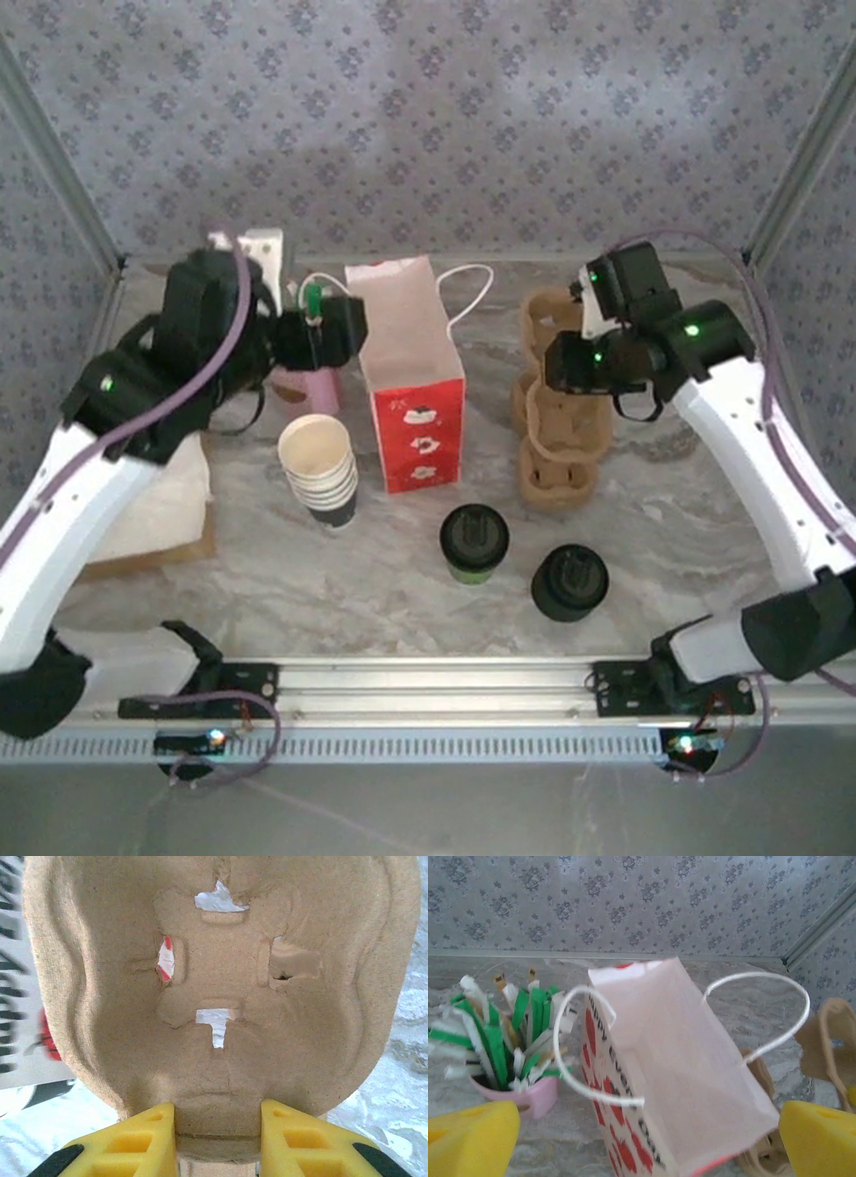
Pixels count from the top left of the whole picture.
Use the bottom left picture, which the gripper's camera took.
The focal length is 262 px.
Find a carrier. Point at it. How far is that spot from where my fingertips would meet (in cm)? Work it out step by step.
Where the fingertips would meet: pixel (217, 1115), depth ≈ 9.3 cm
Carrier: pixel (214, 989), depth ≈ 10.9 cm
Forward = object depth − fingertip depth = 10.9 − 9.3 = 1.6 cm
Right of the fingertips ≈ -0.1 cm
Down from the fingertips ≈ -4.7 cm
Distance = √(forward² + right² + down²) = √(1.6² + (-0.1)² + (-4.7)²) = 5.0 cm
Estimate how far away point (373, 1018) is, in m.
0.083
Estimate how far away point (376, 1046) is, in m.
0.086
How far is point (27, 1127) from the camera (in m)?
0.424
